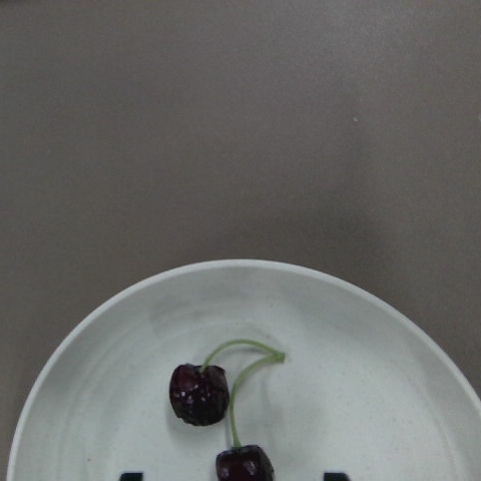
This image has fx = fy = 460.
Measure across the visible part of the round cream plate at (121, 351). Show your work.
Physical span ~ 16.2 cm
Edge pixels: (42, 370), (458, 370)
Apparent span = 458 - 42 = 416 px
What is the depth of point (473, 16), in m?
0.205
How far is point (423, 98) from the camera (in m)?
0.206
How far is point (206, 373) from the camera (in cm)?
20.2
